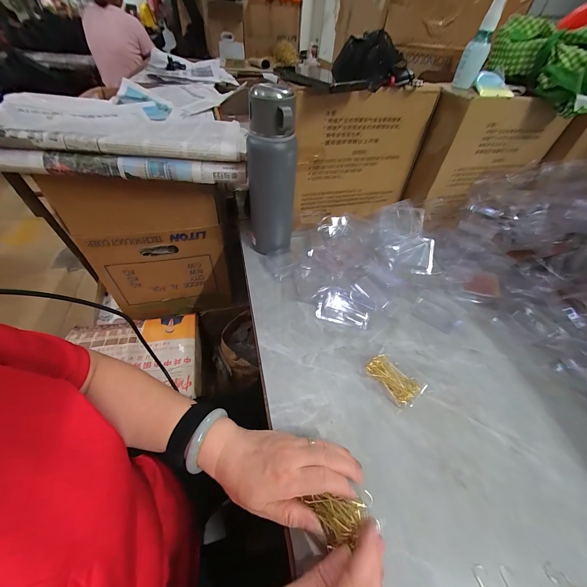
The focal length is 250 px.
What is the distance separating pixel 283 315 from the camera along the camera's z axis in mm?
438

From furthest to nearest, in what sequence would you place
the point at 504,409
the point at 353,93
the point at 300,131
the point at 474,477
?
the point at 300,131 > the point at 353,93 > the point at 504,409 > the point at 474,477

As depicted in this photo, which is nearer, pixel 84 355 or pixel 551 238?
pixel 84 355

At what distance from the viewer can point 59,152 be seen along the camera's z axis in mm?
413

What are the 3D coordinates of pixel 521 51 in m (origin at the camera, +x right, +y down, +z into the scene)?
(0.415, -0.440, 0.464)

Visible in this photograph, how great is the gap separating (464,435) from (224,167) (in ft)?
1.818

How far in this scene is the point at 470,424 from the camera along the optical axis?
33.2cm

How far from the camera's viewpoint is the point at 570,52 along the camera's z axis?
0.420 meters

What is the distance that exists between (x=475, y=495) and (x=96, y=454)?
379mm

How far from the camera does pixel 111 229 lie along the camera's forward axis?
573 millimetres

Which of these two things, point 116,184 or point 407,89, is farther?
point 116,184

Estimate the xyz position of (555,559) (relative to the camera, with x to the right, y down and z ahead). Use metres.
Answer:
(0.258, 0.262, 0.251)

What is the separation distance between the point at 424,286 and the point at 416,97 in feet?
1.141

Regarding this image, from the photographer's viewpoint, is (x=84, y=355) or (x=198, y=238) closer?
(x=84, y=355)

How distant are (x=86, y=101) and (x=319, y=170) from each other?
68.0 cm

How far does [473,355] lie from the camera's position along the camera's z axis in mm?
407

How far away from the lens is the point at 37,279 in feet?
5.304

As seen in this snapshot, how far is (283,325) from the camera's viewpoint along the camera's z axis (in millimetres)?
423

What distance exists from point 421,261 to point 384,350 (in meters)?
0.222

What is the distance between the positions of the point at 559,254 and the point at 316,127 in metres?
0.543

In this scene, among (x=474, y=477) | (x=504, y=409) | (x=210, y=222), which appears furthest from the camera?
(x=210, y=222)

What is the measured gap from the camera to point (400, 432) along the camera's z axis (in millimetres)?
321

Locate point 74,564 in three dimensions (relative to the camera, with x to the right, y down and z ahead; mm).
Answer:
(-145, 180, 169)
